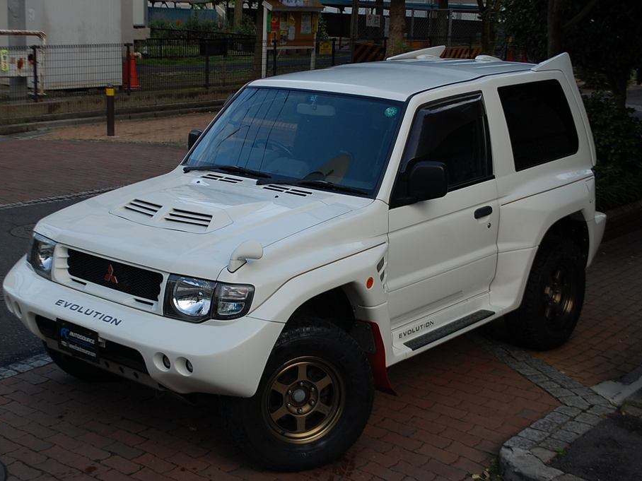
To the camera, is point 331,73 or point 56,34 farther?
point 56,34

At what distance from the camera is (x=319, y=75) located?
5430 millimetres

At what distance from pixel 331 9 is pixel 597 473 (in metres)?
46.5

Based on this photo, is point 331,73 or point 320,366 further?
point 331,73

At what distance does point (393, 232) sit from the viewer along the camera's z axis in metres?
4.52

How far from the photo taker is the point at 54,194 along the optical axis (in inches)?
407

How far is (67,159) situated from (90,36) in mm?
6956

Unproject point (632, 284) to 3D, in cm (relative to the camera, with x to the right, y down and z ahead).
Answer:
(311, 44, 799)

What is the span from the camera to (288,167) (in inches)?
193

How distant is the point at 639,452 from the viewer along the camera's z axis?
445 centimetres

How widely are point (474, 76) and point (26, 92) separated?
13997 mm

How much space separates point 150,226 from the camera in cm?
419

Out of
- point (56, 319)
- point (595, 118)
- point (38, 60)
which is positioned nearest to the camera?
point (56, 319)

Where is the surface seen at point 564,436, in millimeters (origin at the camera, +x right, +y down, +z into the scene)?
(1421, 1147, 4665)

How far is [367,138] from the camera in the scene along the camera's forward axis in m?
4.78

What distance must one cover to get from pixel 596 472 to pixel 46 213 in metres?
7.08

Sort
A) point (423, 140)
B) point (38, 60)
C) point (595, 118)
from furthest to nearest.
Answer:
point (38, 60) → point (595, 118) → point (423, 140)

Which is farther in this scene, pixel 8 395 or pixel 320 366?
pixel 8 395

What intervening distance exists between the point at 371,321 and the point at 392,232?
20.7 inches

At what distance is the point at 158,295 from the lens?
3903 mm

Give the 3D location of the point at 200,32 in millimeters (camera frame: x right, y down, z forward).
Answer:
(-3608, -6220, 23804)

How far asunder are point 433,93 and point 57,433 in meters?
2.99

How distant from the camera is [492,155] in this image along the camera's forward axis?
5283 millimetres
